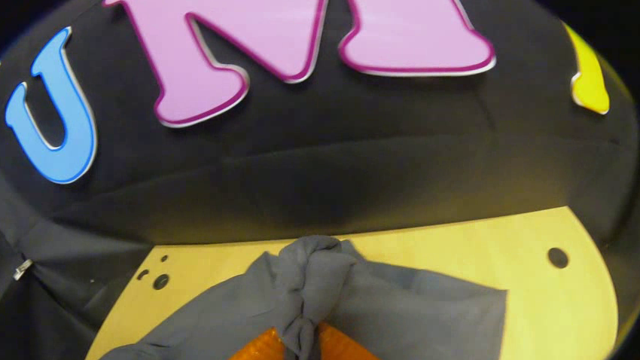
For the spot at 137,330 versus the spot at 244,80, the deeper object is the spot at 137,330.
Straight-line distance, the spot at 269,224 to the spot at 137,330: 416mm.
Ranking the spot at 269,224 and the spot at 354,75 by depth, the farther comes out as the spot at 269,224.
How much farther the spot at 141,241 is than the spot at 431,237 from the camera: 66mm.
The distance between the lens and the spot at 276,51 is 203mm.
